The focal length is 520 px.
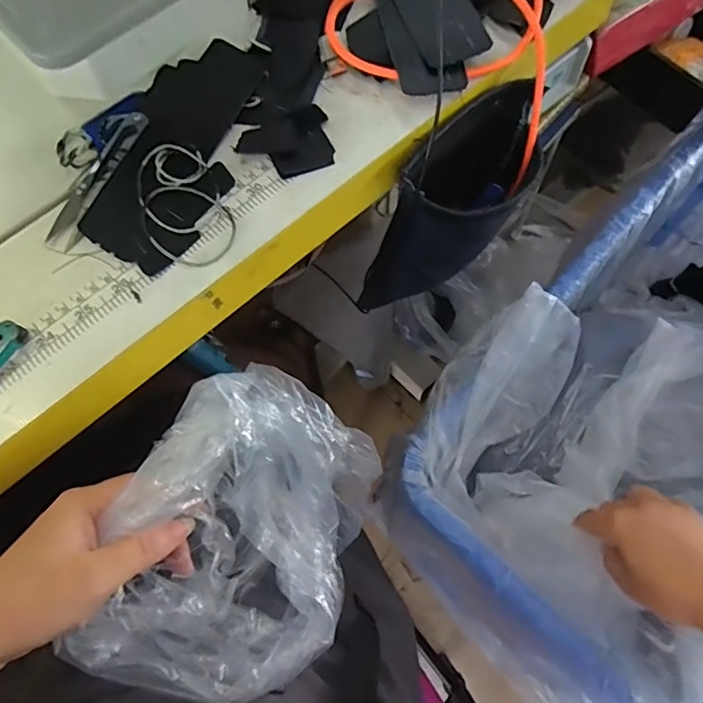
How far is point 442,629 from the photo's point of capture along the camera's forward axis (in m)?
0.889

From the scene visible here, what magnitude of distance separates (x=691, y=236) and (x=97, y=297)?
29.35 inches

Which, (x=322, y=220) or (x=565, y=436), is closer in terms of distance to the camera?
(x=322, y=220)

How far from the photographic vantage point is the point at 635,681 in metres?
0.363

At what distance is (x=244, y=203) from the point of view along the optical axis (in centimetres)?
32.7

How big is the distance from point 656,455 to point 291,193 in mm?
433

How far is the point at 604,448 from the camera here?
0.483 metres

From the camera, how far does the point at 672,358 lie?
0.472 metres

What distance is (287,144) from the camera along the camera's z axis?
33.9 centimetres

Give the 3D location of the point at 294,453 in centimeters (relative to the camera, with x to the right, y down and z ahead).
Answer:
(-3.5, 6.2, 31.5)

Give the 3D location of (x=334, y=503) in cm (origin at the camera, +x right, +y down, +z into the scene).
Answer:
(-1.1, 10.1, 34.2)

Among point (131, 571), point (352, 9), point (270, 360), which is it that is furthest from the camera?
point (270, 360)

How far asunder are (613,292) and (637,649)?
481mm

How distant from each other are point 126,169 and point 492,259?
24.20 inches

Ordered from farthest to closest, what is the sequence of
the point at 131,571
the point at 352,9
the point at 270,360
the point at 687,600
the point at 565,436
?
the point at 270,360 → the point at 565,436 → the point at 352,9 → the point at 687,600 → the point at 131,571

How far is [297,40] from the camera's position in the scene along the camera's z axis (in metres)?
0.368

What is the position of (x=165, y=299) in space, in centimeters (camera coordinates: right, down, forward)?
(-11.1, -3.1, 30.6)

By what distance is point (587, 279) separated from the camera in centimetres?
50.7

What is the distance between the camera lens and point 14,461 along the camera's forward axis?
290 millimetres

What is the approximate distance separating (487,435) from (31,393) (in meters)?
0.387

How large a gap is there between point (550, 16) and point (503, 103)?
0.217 ft

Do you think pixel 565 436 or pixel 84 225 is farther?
pixel 565 436

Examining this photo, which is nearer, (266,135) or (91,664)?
(91,664)
